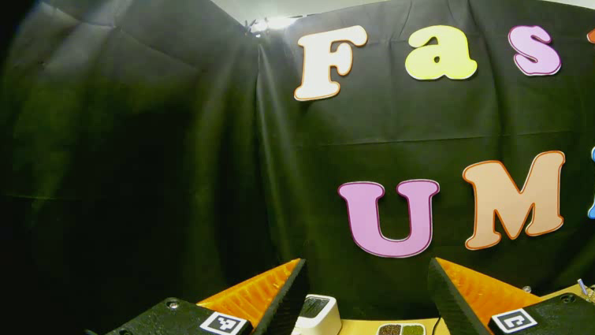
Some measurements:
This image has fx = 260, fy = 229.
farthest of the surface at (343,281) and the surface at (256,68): The surface at (256,68).
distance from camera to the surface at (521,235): 507 mm.
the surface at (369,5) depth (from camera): 748 mm.
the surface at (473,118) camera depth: 573 mm.
